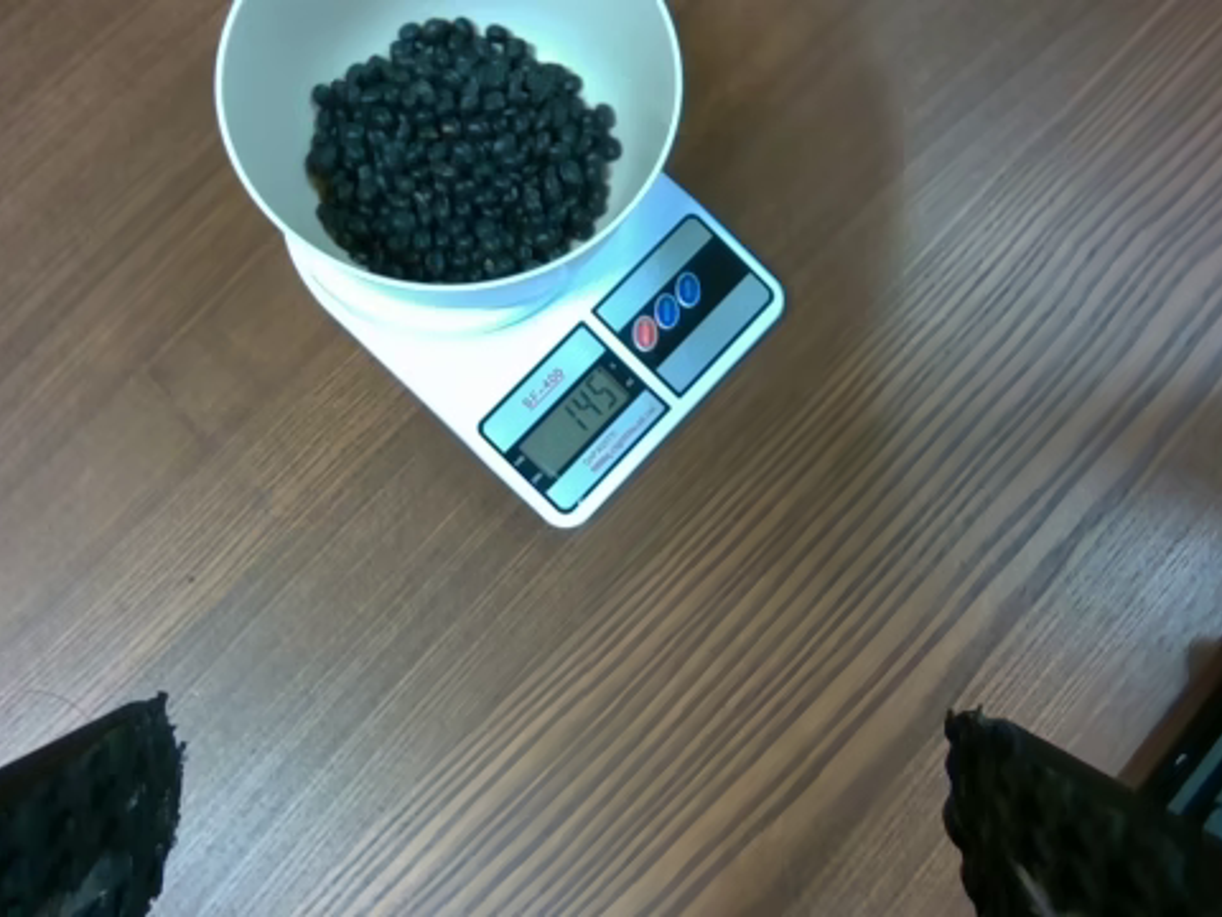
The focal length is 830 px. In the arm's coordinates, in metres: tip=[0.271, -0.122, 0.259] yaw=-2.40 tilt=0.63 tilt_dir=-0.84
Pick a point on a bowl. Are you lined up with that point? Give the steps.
Bowl: at (291, 39)
Where the gripper would land if it went straight down: (572, 647)
Offset right in the image ≈ -0.112 m
Offset up in the image ≈ 0.234 m
Image right, in the arm's axes = (cos(yaw), sin(yaw)) = (cos(-2.40), sin(-2.40)) = (-0.737, -0.675)
Image up, in the arm's axes = (-sin(yaw), cos(yaw)) = (0.675, -0.737)
Move = offset right * image right + offset up * image up = -0.112 * (-0.737, -0.675) + 0.234 * (0.675, -0.737) = (0.240, -0.097) m
Target = tip + move = (0.271, -0.122) + (0.240, -0.097) = (0.511, -0.219) m
Length of the move = sqrt(0.240^2 + (-0.097)^2) = 0.259 m
Lined up (within 0.02 m)? 0.259 >= 0.02, so no
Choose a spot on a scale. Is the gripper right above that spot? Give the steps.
Scale: at (563, 380)
Where the gripper would land if it went straight down: (572, 647)
Offset right in the image ≈ -0.005 m
Offset up in the image ≈ 0.114 m
Image right, in the arm's axes = (cos(yaw), sin(yaw)) = (cos(-2.40), sin(-2.40)) = (-0.737, -0.675)
Image up, in the arm's axes = (-sin(yaw), cos(yaw)) = (0.675, -0.737)
Move = offset right * image right + offset up * image up = -0.005 * (-0.737, -0.675) + 0.114 * (0.675, -0.737) = (0.081, -0.081) m
Target = tip + move = (0.271, -0.122) + (0.081, -0.081) = (0.352, -0.203) m
Length of the move = sqrt(0.081^2 + (-0.081)^2) = 0.115 m
Lined up (within 0.02 m)? 0.115 >= 0.02, so no
